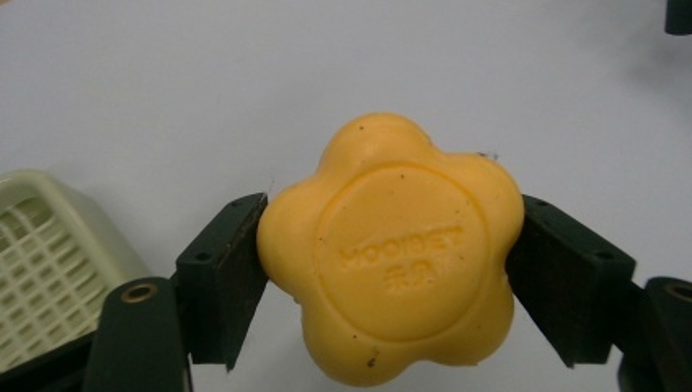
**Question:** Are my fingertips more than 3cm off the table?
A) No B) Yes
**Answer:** B

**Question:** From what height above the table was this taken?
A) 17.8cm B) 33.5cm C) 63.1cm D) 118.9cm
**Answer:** A

